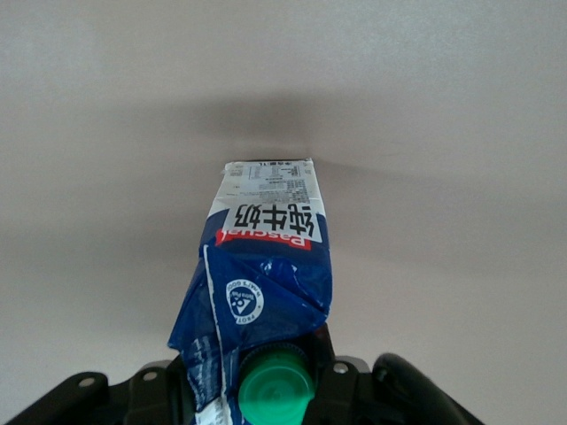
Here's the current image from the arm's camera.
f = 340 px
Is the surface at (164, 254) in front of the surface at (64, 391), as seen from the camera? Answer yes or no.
No
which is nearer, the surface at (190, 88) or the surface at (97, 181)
The surface at (190, 88)
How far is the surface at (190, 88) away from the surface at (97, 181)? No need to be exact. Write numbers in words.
Five inches
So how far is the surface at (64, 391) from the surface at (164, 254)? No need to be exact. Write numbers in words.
Ten inches
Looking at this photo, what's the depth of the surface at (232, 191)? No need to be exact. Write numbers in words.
Seven inches
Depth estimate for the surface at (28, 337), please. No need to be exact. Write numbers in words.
Seventeen inches
